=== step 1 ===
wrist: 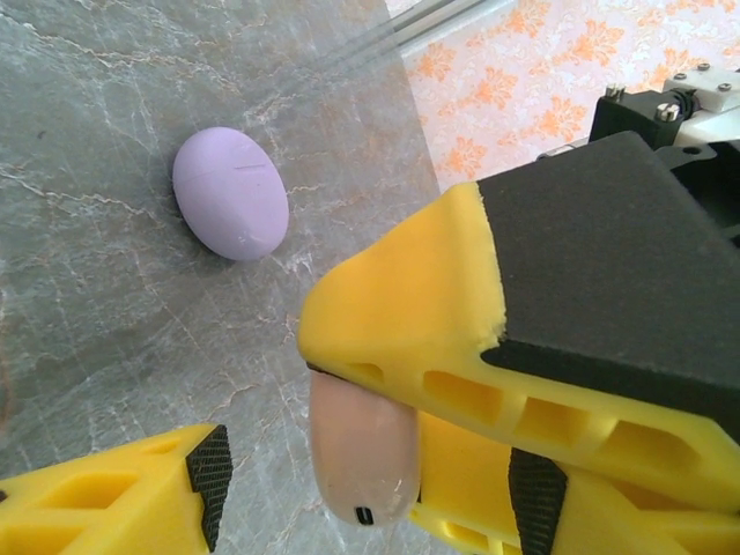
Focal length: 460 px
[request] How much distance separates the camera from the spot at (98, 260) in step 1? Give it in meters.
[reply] 0.124 metres
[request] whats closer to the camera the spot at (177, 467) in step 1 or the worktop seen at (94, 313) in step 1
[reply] the spot at (177, 467) in step 1
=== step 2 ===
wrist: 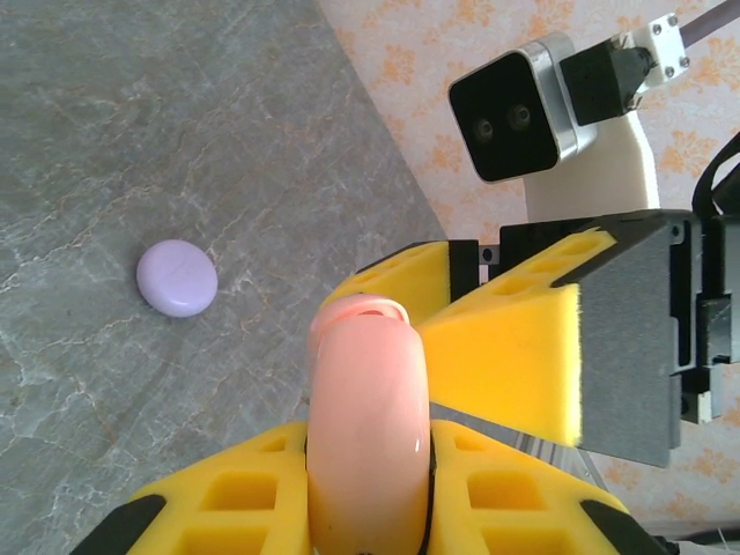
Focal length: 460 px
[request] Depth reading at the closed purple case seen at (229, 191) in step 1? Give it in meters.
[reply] 0.153 metres
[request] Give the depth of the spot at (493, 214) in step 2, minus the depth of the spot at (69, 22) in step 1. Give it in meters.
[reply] 0.512 metres
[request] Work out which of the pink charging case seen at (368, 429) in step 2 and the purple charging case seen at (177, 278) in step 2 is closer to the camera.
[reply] the pink charging case
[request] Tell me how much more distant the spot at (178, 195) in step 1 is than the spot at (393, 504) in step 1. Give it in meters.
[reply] 0.068 metres
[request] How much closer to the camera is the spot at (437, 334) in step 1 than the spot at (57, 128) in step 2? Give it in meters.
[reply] 0.210 metres
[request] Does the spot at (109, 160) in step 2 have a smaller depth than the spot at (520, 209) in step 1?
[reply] no
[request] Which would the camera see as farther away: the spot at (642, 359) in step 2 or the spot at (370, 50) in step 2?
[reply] the spot at (370, 50) in step 2
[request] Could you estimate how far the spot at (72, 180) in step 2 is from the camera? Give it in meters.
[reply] 0.267 metres
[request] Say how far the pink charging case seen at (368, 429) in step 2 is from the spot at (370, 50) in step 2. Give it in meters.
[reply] 0.672 metres
